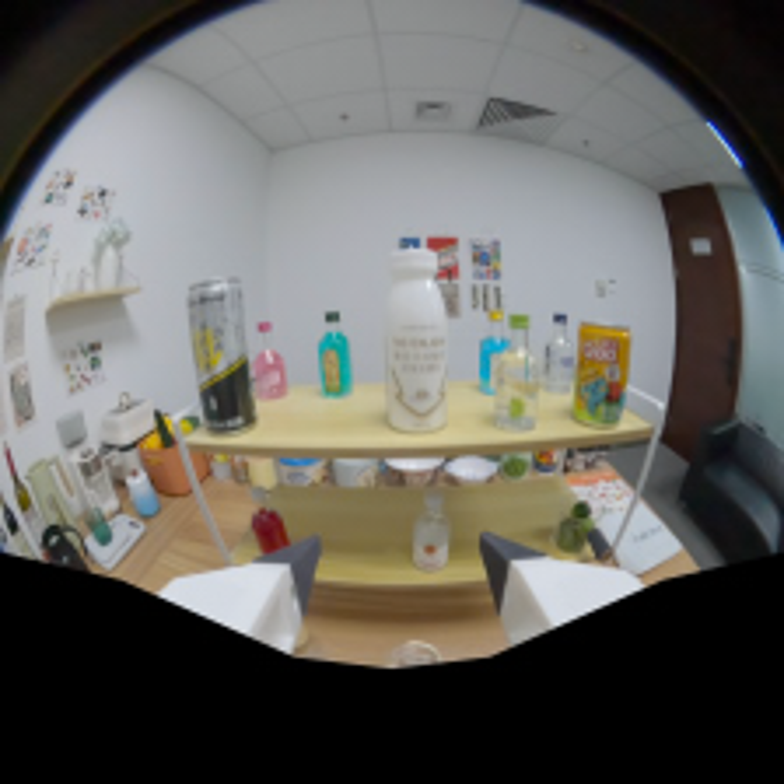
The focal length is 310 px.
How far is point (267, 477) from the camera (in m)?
0.716
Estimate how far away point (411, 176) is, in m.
1.713
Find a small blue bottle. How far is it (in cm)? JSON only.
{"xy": [334, 348], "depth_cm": 34.7}
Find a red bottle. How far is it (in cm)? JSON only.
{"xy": [267, 526], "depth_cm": 29.4}
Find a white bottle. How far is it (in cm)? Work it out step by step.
Location: (418, 327)
Edges: (416, 250), (416, 428)
Apparent size = 428 - 250 = 178 px
Real size ≈ 14.4 cm
Distance from the camera = focal length · real size / apparent size = 310 · 14.4 / 178 = 25.1 cm
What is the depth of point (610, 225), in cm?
167.5
